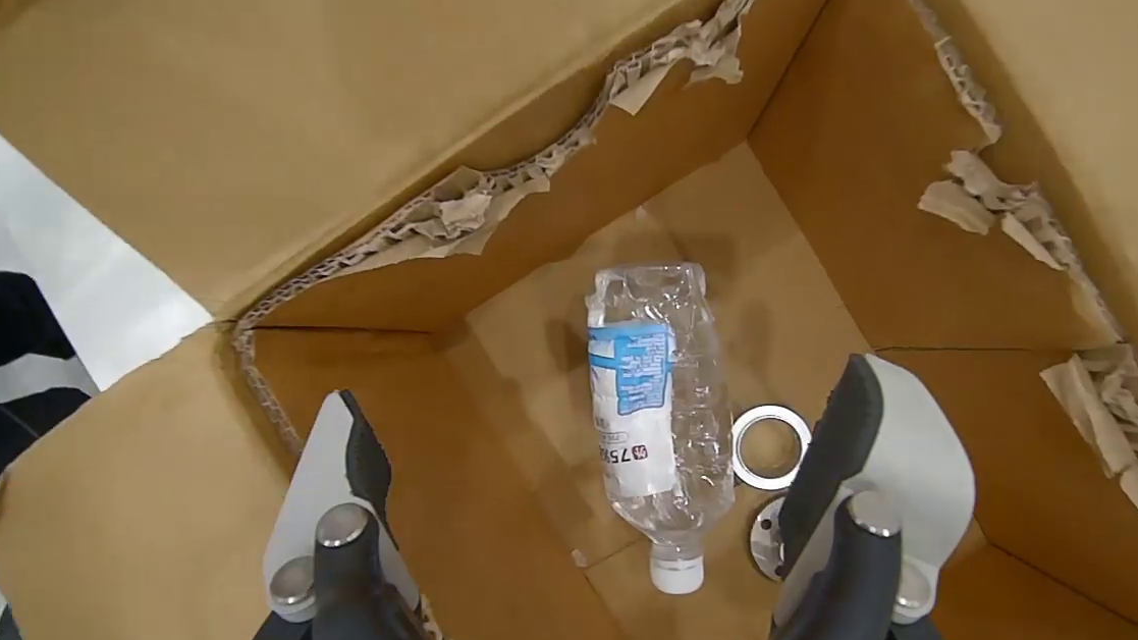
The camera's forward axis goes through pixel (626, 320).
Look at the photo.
- Please provide the camera-relative position of the bottle as an (x, y, z) triple in centimeters, using the convention x right, y down, z forward.
= (1.5, 5.0, 24.8)
